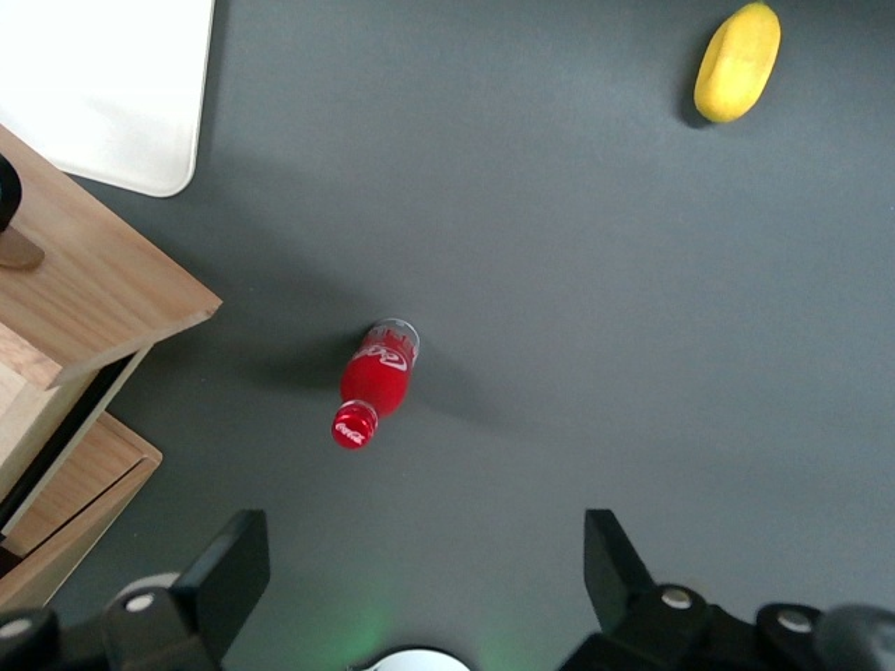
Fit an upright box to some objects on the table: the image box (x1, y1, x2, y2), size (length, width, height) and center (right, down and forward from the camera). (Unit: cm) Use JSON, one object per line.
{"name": "red coca-cola bottle", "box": [331, 319, 420, 449], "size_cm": [4.9, 4.3, 18.7], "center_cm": [-5.5, 2.8, 44.8]}

